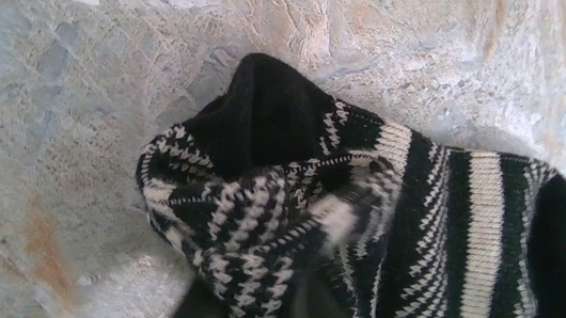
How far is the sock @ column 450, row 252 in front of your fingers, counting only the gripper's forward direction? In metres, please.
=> 0.031 m
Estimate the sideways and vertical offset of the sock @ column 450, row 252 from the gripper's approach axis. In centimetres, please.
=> 6.3 cm to the right / 2.5 cm down
